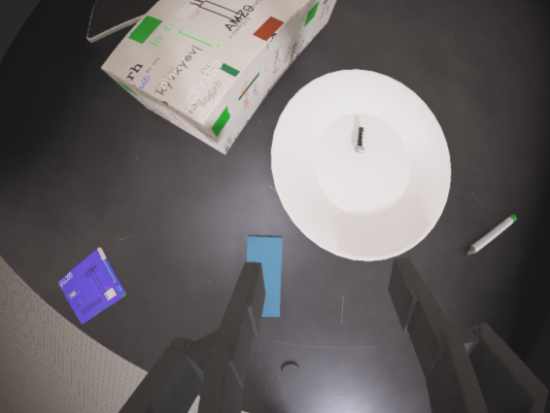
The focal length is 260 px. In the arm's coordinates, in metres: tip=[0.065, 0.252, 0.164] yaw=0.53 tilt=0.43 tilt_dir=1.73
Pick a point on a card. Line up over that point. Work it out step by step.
Card: pixel (91, 286)
Going straight down, the gripper lands at: (301, 248)
Gap right in the image ≈ -0.218 m
Gap up in the image ≈ -0.037 m
Image right, in the arm's axes = (cos(yaw), sin(yaw)) = (cos(0.53), sin(0.53)) = (0.863, 0.506)
Image up, in the arm's axes = (-sin(yaw), cos(yaw)) = (-0.506, 0.863)
Move = gap right × image right + gap up × image up = -0.218 × (0.863, 0.506) + (-0.037) × (-0.506, 0.863) = (-0.169, -0.142) m
Goal = tip + move = (0.065, 0.252) + (-0.169, -0.142) = (-0.104, 0.110) m
Distance to move = √((-0.169)² + (-0.142)²) = 0.221 m
Lined up before the move (within 0.02 m)? 0.221 ≥ 0.02, so no
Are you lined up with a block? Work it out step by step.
Block: pixel (271, 268)
Going straight down, the gripper lands at: (301, 248)
Gap right in the image ≈ -0.028 m
Gap up in the image ≈ -0.014 m
Image right, in the arm's axes = (cos(yaw), sin(yaw)) = (cos(0.53), sin(0.53)) = (0.863, 0.506)
Image up, in the arm's axes = (-sin(yaw), cos(yaw)) = (-0.506, 0.863)
Move = gap right × image right + gap up × image up = -0.028 × (0.863, 0.506) + (-0.014) × (-0.506, 0.863) = (-0.017, -0.026) m
Goal = tip + move = (0.065, 0.252) + (-0.017, -0.026) = (0.048, 0.226) m
Distance to move = √((-0.017)² + (-0.026)²) = 0.031 m
Lined up (within 0.02 m)? 0.031 ≥ 0.02, so no
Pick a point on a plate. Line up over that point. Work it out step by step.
Plate: pixel (370, 183)
Going straight down, the gripper lands at: (301, 248)
Gap right in the image ≈ 0.063 m
Gap up in the image ≈ 0.057 m
Image right, in the arm's axes = (cos(yaw), sin(yaw)) = (cos(0.53), sin(0.53)) = (0.863, 0.506)
Image up, in the arm's axes = (-sin(yaw), cos(yaw)) = (-0.506, 0.863)
Move = gap right × image right + gap up × image up = 0.063 × (0.863, 0.506) + 0.057 × (-0.506, 0.863) = (0.026, 0.081) m
Goal = tip + move = (0.065, 0.252) + (0.026, 0.081) = (0.091, 0.333) m
Distance to move = √(0.026² + 0.081²) = 0.085 m
Lined up before the move (within 0.02 m)? 0.085 ≥ 0.02, so no
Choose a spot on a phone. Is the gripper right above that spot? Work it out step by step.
Phone: pixel (122, 9)
Going straight down, the gripper lands at: (301, 248)
Gap right in the image ≈ -0.205 m
Gap up in the image ≈ 0.273 m
Image right, in the arm's axes = (cos(yaw), sin(yaw)) = (cos(0.53), sin(0.53)) = (0.863, 0.506)
Image up, in the arm's axes = (-sin(yaw), cos(yaw)) = (-0.506, 0.863)
Move = gap right × image right + gap up × image up = -0.205 × (0.863, 0.506) + 0.273 × (-0.506, 0.863) = (-0.315, 0.132) m
Goal = tip + move = (0.065, 0.252) + (-0.315, 0.132) = (-0.250, 0.384) m
Distance to move = √((-0.315)² + 0.132²) = 0.342 m
Lined up (within 0.02 m)? 0.342 ≥ 0.02, so no
